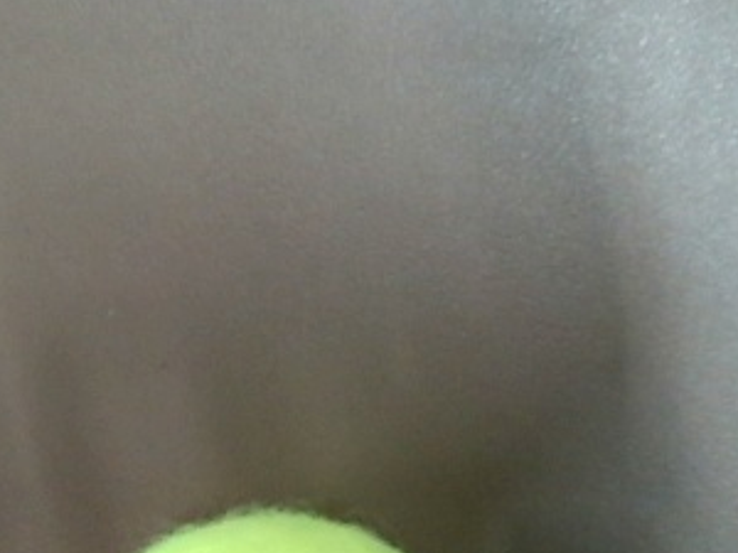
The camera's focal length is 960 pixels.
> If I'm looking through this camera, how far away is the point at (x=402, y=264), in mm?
Roughly 151 mm from the viewpoint.
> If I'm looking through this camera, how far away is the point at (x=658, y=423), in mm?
Roughly 148 mm from the viewpoint.
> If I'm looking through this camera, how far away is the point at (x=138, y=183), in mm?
Roughly 155 mm from the viewpoint.
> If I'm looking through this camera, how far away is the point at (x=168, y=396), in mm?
Roughly 158 mm from the viewpoint.
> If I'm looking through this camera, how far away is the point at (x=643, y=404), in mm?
Roughly 148 mm from the viewpoint.
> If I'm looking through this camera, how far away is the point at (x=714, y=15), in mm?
Roughly 142 mm from the viewpoint.
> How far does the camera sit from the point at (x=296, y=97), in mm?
151 mm from the camera.
